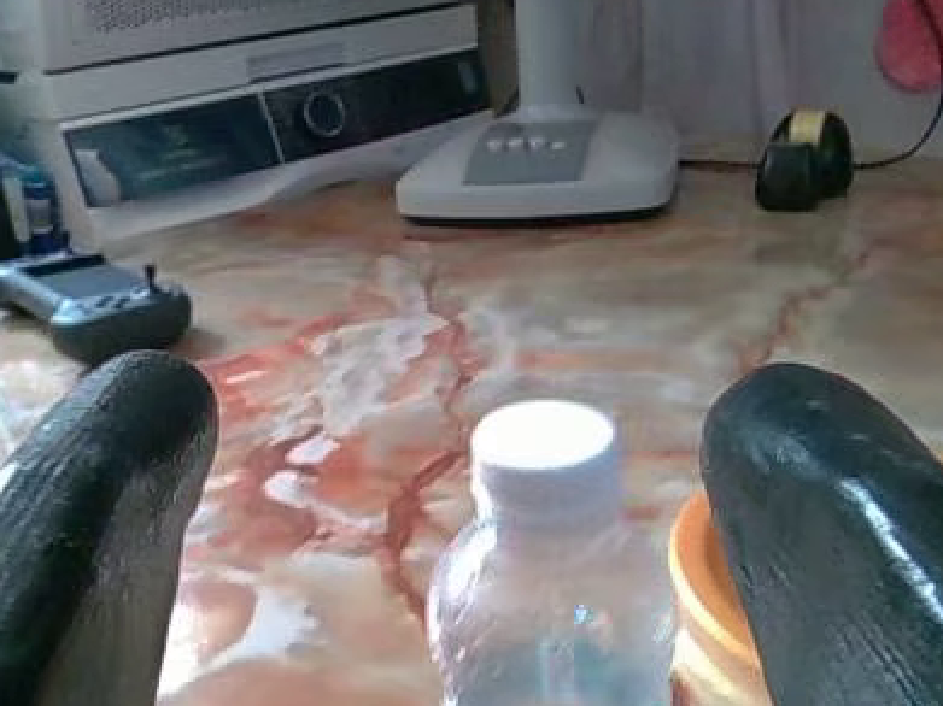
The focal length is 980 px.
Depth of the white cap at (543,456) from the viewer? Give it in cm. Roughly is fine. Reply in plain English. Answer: From the viewpoint of this photo, the white cap at (543,456) is 19 centimeters away.
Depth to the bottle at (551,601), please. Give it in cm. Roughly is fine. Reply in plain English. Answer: The depth of the bottle at (551,601) is 19 centimeters.
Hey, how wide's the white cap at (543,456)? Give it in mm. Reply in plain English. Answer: The white cap at (543,456) measures 28 millimeters across.
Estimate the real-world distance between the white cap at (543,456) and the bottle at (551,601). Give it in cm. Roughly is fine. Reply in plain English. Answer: Taking depth into account, the white cap at (543,456) and the bottle at (551,601) are 3 centimeters apart.
